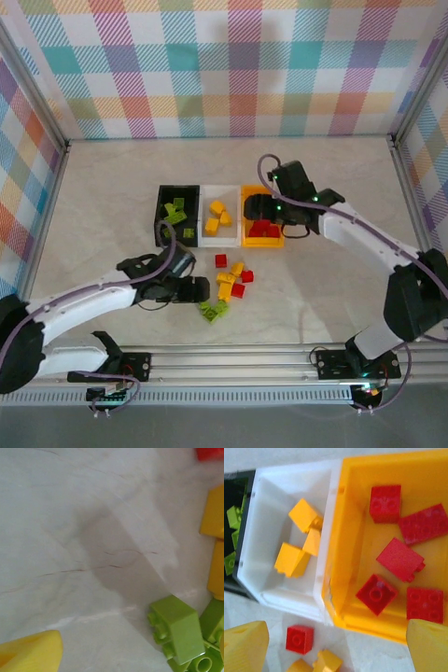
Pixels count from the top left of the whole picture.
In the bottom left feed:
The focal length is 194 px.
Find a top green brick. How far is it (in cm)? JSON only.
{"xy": [178, 629], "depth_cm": 11.3}
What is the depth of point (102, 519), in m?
0.119
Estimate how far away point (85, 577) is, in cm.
12.3
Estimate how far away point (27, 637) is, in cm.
8.0
